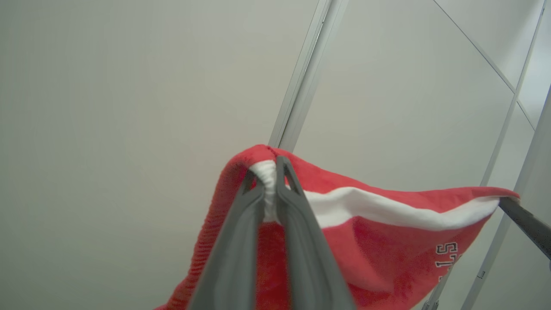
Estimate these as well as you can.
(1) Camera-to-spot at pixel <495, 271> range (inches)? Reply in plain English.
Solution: In camera coordinates, the spot at pixel <495, 271> has a depth of 33.9 inches.
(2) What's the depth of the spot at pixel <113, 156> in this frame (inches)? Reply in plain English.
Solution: The distance between the camera and the spot at pixel <113, 156> comes out to 14.7 inches.
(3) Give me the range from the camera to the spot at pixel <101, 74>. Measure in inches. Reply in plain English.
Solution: The camera sees the spot at pixel <101, 74> at a depth of 13.6 inches.
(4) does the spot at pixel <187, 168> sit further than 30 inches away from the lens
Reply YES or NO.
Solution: NO
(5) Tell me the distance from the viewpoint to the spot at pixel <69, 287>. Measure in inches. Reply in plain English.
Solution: In this image, the depth of the spot at pixel <69, 287> is roughly 14.9 inches.
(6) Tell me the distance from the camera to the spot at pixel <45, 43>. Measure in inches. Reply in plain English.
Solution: Judging by eye, the spot at pixel <45, 43> is 12.0 inches from the camera.
